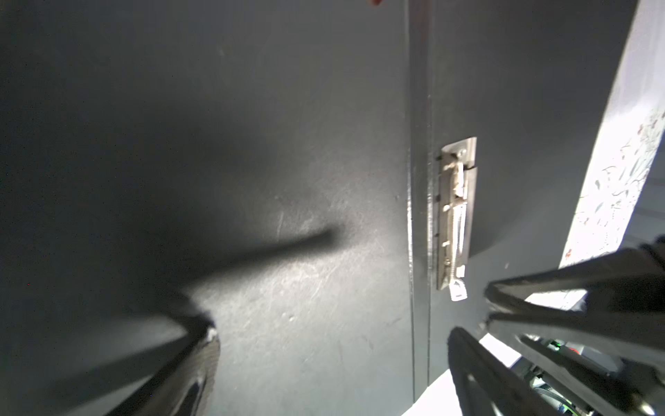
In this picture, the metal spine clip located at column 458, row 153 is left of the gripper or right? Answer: Right, as far as I can tell.
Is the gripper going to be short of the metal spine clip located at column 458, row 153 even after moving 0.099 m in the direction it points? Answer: no
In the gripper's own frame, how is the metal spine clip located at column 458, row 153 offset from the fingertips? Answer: You'd move 0.074 m right, 0.053 m up and 0.072 m forward.
